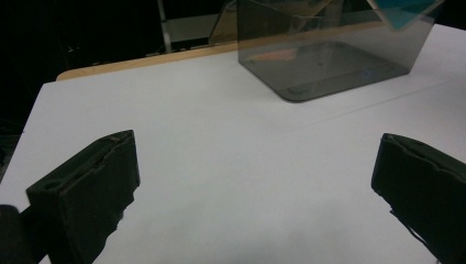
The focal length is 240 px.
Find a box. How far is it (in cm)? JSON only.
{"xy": [322, 46], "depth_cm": 25.6}
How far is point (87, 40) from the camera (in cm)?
145.2
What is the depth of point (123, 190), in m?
0.079
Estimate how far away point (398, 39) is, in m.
0.299
